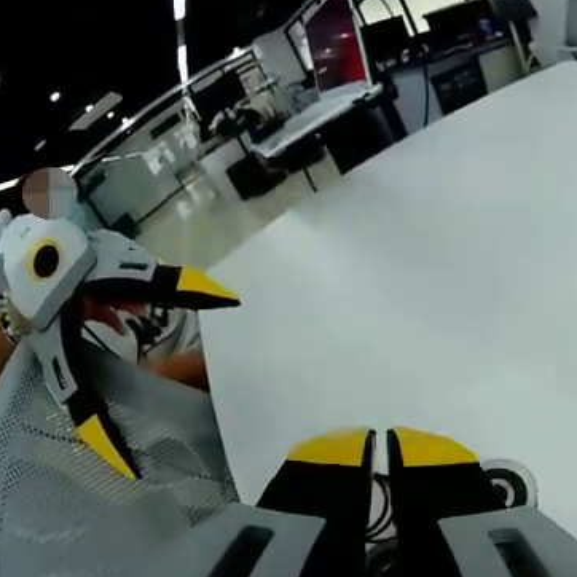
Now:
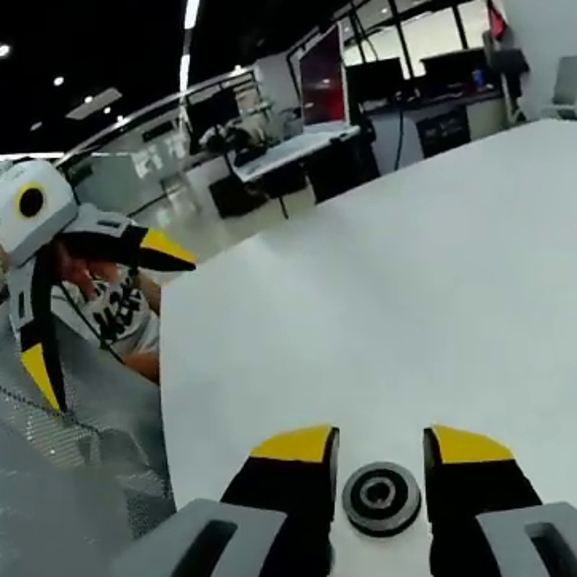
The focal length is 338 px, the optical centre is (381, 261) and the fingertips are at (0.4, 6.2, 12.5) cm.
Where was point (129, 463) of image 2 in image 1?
[186, 475]
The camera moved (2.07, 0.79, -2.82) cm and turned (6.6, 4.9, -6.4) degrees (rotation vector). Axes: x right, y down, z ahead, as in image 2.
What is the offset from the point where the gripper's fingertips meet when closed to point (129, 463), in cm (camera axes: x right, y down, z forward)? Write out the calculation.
Match in image 1: (186, 475)
Lens distortion: too large to triangulate
Estimated depth ≈ 18.3 cm
Right of the camera ≈ -20.9 cm
Down from the camera ≈ 16.7 cm
Offset = (right, down, depth) - fingertips = (-20.9, 16.7, 18.3) - (0.4, 6.2, 12.5) = (-21.3, 10.5, 5.8) cm
Between the fingers? no
